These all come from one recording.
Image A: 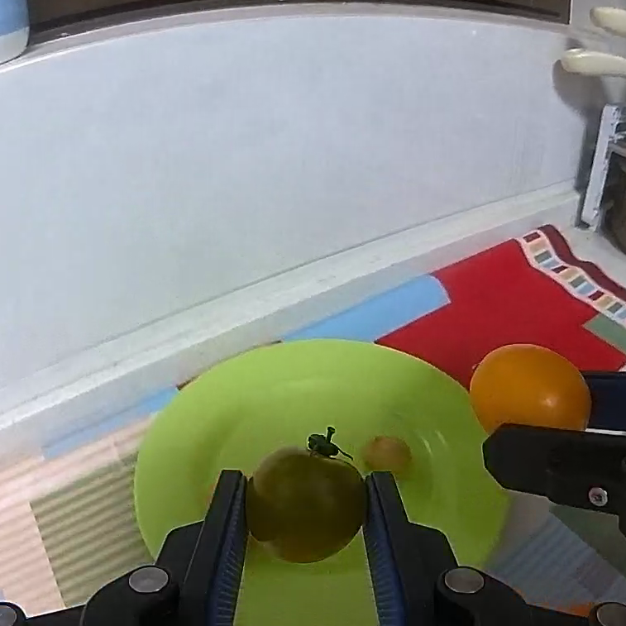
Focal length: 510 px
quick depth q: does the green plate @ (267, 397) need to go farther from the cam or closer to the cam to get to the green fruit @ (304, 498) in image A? closer
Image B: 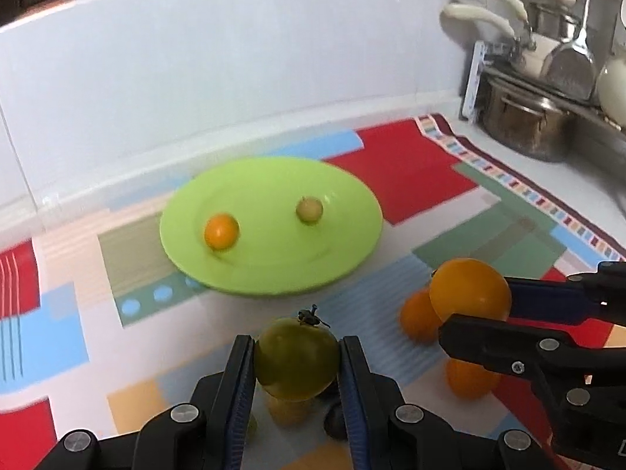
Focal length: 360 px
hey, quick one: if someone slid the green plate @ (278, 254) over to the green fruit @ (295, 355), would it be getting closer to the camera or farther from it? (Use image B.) closer
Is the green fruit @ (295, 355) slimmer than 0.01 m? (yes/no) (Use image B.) no
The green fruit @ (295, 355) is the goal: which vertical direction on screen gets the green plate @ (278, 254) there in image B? down
